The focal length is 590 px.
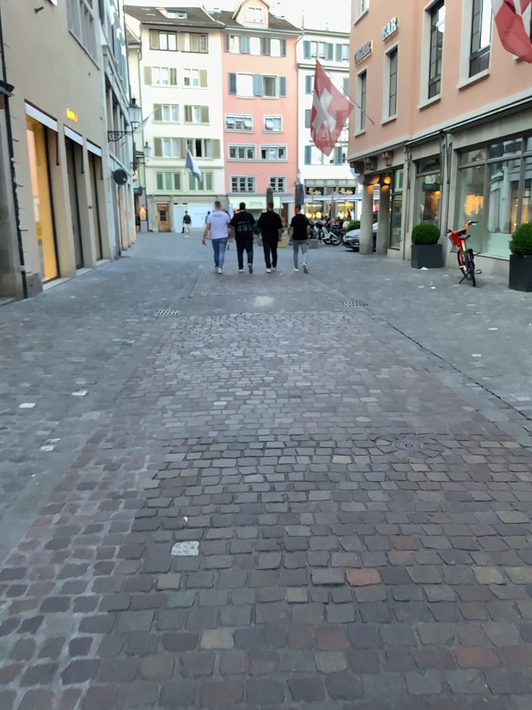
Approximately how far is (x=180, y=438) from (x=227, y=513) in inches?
40.8

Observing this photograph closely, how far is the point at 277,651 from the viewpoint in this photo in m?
1.77

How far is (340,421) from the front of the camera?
386 centimetres

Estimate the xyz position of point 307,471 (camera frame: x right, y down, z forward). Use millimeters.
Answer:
(222, 644, 3080)

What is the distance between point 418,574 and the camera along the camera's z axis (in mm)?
2160

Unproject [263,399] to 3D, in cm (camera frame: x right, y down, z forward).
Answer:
(-1, 38, 436)

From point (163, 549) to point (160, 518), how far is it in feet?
0.87

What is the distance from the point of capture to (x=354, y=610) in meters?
1.96

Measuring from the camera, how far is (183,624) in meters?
1.91

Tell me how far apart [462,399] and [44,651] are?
3.30 metres

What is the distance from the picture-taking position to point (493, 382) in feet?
15.4

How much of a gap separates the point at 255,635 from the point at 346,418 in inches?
86.0

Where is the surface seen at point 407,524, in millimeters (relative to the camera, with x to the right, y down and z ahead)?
(605, 751, 2520)

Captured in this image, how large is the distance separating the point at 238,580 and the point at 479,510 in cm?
116

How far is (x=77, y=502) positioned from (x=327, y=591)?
4.39 ft

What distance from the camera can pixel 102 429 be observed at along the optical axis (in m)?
3.80

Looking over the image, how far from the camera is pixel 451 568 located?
219 centimetres

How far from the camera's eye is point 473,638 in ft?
5.99
